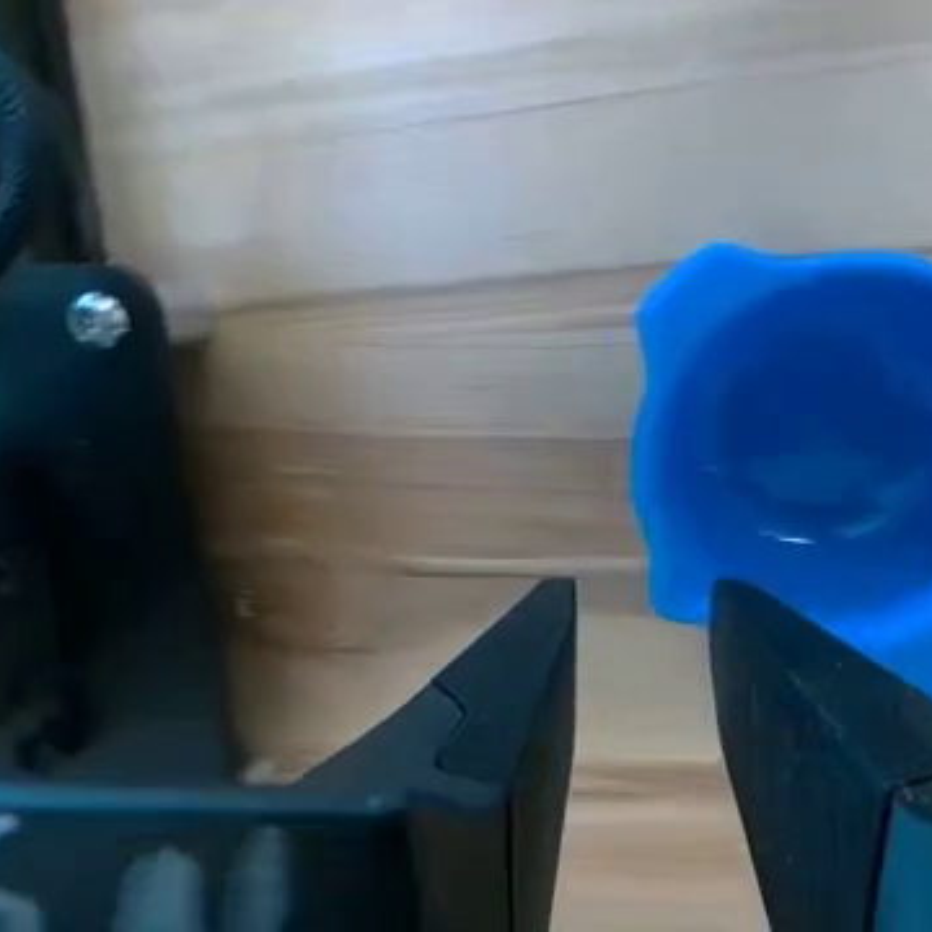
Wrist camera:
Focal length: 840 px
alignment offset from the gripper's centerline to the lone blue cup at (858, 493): right: 0.04m, then up: 0.00m
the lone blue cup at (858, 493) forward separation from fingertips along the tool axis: 0.04m
